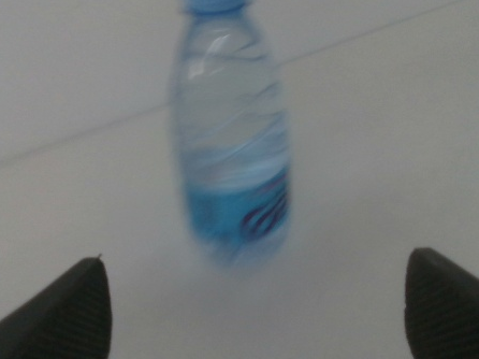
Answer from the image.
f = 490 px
the bottle at column 231, row 213 offset from the fingertips along pointing direction: 14.8 cm
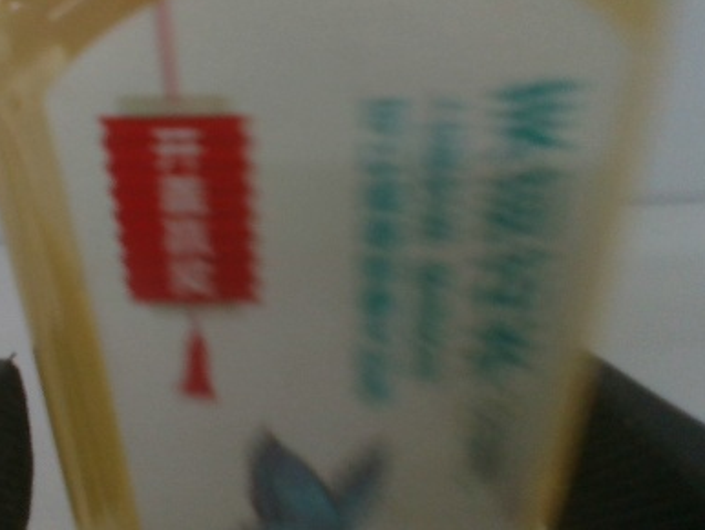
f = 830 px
the bottle at column 307, row 66 offset from the fingertips along pointing direction: 14.5 cm
